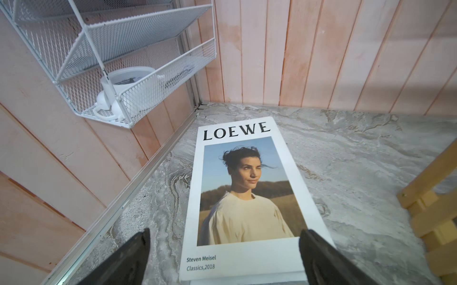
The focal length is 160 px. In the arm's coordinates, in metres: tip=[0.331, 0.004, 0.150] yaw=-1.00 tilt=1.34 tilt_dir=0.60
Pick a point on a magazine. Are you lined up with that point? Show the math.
Magazine: at (245, 197)
Spot straight below the gripper: (235, 280)
Error right in the image ≈ 0.018 m
Error up in the image ≈ 0.087 m
Image right, in the arm's axes = (cos(yaw), sin(yaw)) = (cos(-1.00), sin(-1.00)) = (0.540, -0.841)
Image up, in the arm's axes = (-sin(yaw), cos(yaw)) = (0.841, 0.540)
Move = error right × image right + error up × image up = 0.018 × (0.540, -0.841) + 0.087 × (0.841, 0.540) = (0.083, 0.032) m
New position = tip + move = (0.331, 0.004) + (0.083, 0.032) = (0.414, 0.036) m
Length of the move = √(0.083² + 0.032²) = 0.089 m
Lined up (within 0.02 m)? 0.089 ≥ 0.02, so no
